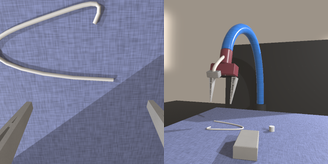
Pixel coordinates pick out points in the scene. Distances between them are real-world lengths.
Length of the straight line joining the spot at (128, 145) and the spot at (129, 53)?
=> about 152 millimetres
What distance is there between the spot at (26, 147) and the spot at (62, 17)?
=> about 206 millimetres
Estimate how far the spot at (130, 86) lies from the spot at (79, 68) in the physical scene.
=> about 77 millimetres
Looking at this photo, is the spot at (79, 68) or the spot at (74, 130) farther from where the picture was taken?
=> the spot at (74, 130)
How much distance separates the camera from the spot at (130, 86)?
=> about 212 millimetres
Compare the depth of the spot at (62, 17) and the spot at (128, 145). Which is farther?
=> the spot at (128, 145)
From where this photo was taken, how far away is the spot at (26, 147)?
=> about 253 millimetres
depth of the spot at (129, 53)
=> about 196 millimetres
